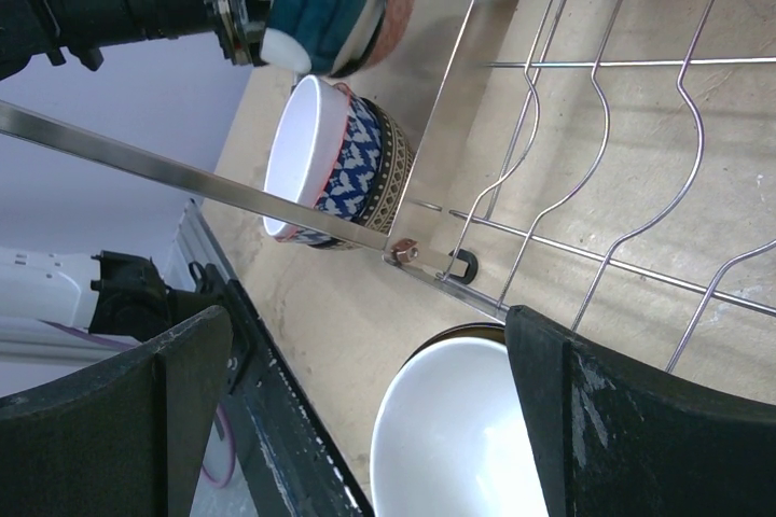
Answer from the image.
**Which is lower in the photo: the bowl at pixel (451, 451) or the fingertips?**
the bowl at pixel (451, 451)

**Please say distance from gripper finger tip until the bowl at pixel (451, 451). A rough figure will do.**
about 13 centimeters

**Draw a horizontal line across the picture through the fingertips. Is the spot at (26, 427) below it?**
yes

